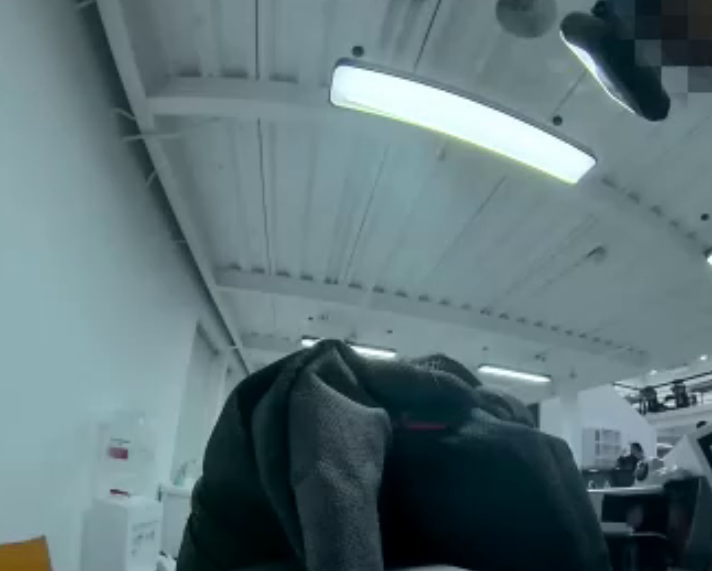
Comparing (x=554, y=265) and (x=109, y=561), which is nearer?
(x=109, y=561)

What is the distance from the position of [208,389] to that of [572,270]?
4.35 m

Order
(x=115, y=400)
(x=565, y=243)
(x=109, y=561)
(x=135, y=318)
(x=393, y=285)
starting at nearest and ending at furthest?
(x=109, y=561) < (x=115, y=400) < (x=135, y=318) < (x=565, y=243) < (x=393, y=285)

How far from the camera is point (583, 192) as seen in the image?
184.3 centimetres

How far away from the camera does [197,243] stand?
254.7cm

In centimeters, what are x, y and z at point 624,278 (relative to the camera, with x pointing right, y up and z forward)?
(240.7, 20.5, 262.4)

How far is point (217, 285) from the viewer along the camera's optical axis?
3.13 m

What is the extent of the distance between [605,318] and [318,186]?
10.790 feet

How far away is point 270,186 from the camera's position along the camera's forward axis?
7.602 ft

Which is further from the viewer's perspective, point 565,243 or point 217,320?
point 217,320

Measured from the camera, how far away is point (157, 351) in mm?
2322

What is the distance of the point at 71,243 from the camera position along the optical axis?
131.3 cm

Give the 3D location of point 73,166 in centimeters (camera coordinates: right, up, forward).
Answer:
(-123.5, 62.1, 127.5)

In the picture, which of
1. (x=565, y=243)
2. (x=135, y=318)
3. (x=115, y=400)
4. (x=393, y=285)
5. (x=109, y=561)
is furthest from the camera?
(x=393, y=285)

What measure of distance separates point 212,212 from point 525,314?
10.503 feet

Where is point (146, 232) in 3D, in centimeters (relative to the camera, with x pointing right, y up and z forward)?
(-136.2, 41.4, 206.4)

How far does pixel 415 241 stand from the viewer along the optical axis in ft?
8.88

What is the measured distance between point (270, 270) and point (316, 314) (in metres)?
0.92

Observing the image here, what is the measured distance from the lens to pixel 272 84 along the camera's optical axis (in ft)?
5.38

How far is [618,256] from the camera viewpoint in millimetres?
2411

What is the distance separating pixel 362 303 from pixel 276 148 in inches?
68.06

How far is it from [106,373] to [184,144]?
57.18 inches

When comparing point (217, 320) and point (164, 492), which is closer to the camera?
point (164, 492)
